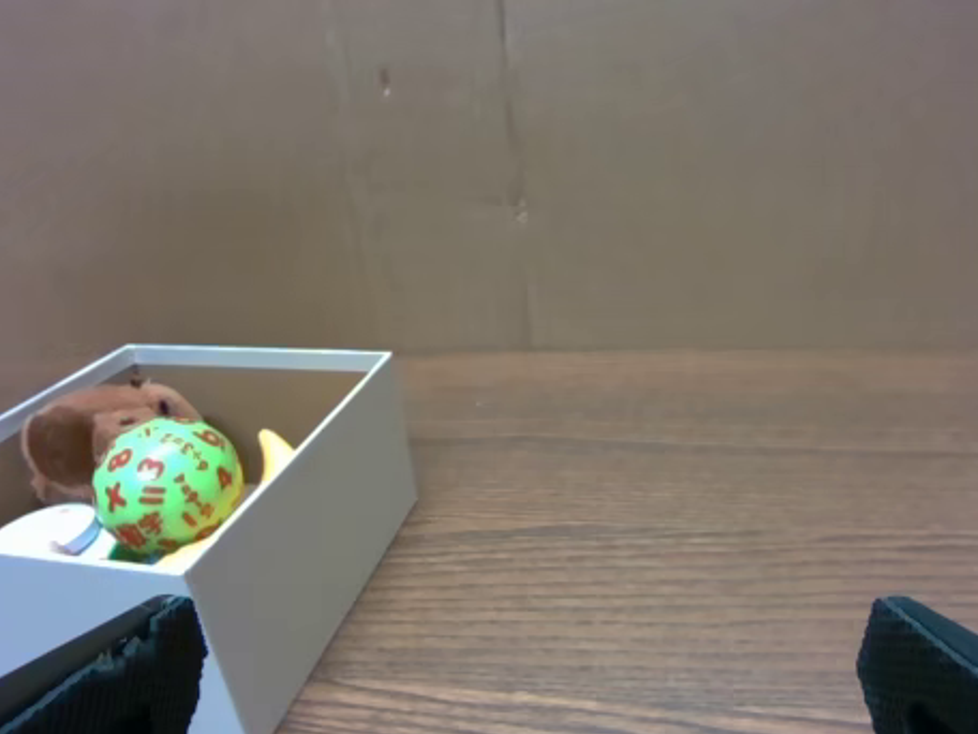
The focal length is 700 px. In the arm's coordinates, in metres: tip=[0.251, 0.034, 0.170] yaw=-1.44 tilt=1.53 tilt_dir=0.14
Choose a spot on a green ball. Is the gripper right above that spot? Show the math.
Green ball: at (168, 475)
Going straight down, the gripper lands: below the image
Error right in the image ≈ -0.169 m
Error up in the image ≈ 0.189 m
Image right, in the arm's axes = (cos(yaw), sin(yaw)) = (cos(-1.44), sin(-1.44)) = (0.130, -0.991)
Image up, in the arm's axes = (-sin(yaw), cos(yaw)) = (0.991, 0.130)
Move = error right × image right + error up × image up = -0.169 × (0.130, -0.991) + 0.189 × (0.991, 0.130) = (0.165, 0.192) m
New position = tip + move = (0.251, 0.034) + (0.165, 0.192) = (0.416, 0.226) m
Distance to move = √(0.165² + 0.192²) = 0.253 m
Lined up (within 0.02 m)? 0.253 ≥ 0.02, so no
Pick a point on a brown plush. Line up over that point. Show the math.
Brown plush: at (71, 430)
Going straight down, the gripper lands: below the image
Error right in the image ≈ -0.240 m
Error up in the image ≈ 0.232 m
Image right, in the arm's axes = (cos(yaw), sin(yaw)) = (cos(-1.44), sin(-1.44)) = (0.130, -0.991)
Image up, in the arm's axes = (-sin(yaw), cos(yaw)) = (0.991, 0.130)
Move = error right × image right + error up × image up = -0.240 × (0.130, -0.991) + 0.232 × (0.991, 0.130) = (0.199, 0.268) m
New position = tip + move = (0.251, 0.034) + (0.199, 0.268) = (0.450, 0.302) m
Distance to move = √(0.199² + 0.268²) = 0.334 m
Lined up before moving (within 0.02 m)? 0.334 ≥ 0.02, so no
